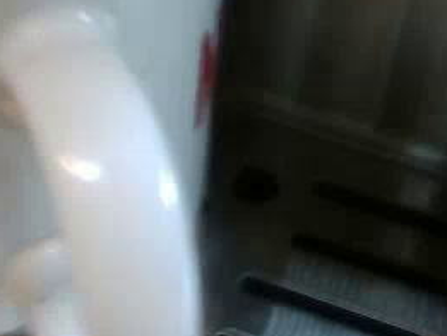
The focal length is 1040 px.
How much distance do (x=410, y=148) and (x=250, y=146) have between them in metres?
0.038

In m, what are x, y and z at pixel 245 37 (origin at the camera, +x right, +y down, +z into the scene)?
(0.005, -0.030, 0.242)

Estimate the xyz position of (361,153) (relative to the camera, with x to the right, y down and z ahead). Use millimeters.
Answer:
(32, -3, 246)

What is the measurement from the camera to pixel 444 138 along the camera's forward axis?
0.245 m

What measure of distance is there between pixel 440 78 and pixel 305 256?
0.050 metres

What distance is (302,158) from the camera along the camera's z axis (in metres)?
0.243

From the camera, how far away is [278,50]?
243mm

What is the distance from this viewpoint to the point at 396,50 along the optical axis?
23.2 centimetres

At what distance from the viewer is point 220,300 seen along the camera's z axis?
21.7cm

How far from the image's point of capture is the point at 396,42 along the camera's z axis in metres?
0.231

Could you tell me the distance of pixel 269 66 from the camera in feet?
0.810

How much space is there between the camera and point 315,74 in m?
0.244

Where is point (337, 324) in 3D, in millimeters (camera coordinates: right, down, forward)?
(24, 33, 216)

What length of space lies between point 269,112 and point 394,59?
33 millimetres

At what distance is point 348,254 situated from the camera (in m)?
0.229
